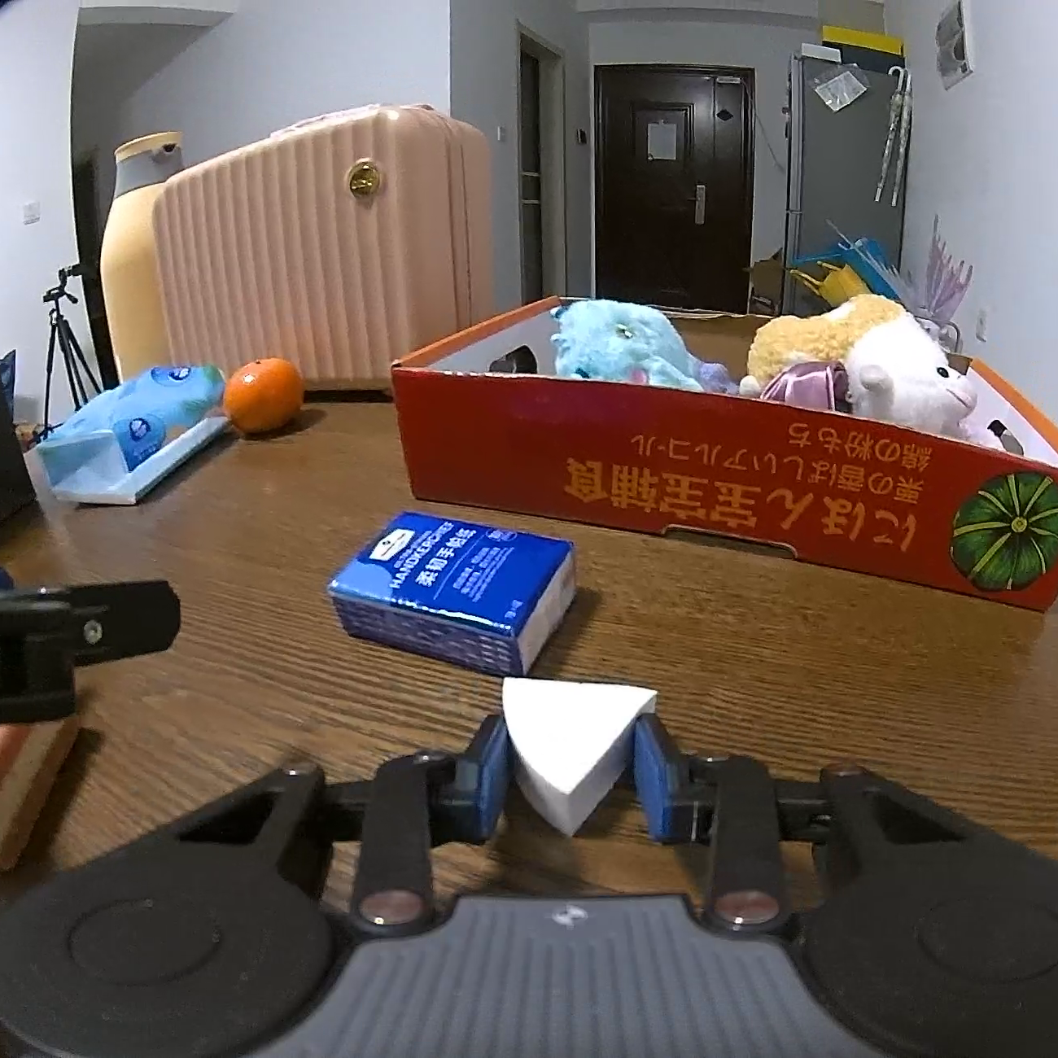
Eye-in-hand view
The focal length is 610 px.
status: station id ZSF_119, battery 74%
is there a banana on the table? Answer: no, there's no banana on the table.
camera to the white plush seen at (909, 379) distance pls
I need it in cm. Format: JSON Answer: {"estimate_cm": 23.1}
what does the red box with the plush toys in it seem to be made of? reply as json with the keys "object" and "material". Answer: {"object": "red box", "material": "cardboard"}
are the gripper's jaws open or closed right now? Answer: closed on a white wedge
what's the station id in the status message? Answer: ZSF_119
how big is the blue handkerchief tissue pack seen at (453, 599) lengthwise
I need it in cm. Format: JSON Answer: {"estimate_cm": 8.3}
